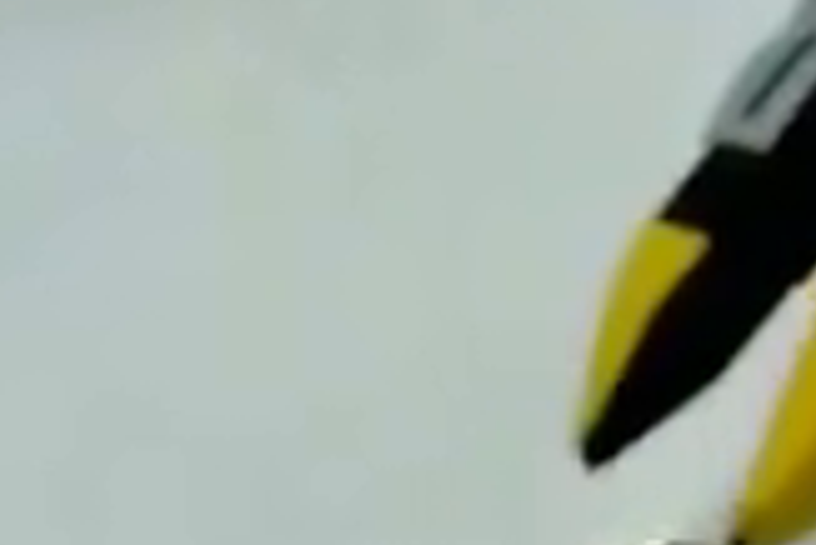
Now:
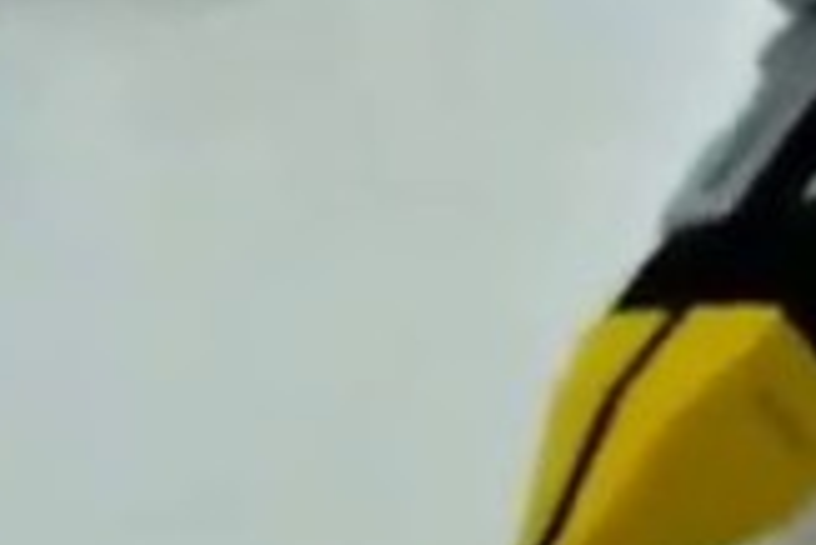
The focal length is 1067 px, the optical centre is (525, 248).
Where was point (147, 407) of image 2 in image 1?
[300, 342]
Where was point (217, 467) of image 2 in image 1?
[370, 392]
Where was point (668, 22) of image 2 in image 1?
[753, 6]
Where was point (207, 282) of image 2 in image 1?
[345, 235]
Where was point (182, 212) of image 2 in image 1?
[313, 174]
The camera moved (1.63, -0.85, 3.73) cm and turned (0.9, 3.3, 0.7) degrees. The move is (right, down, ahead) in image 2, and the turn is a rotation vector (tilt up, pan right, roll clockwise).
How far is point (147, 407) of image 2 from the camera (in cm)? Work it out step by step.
Match in image 1: (300, 342)
Lens distortion: too large to triangulate
Depth by eye ~ 27.0 cm
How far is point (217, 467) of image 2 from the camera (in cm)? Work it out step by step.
Match in image 1: (370, 392)
Lens distortion: too large to triangulate
Depth by eye ~ 24.9 cm
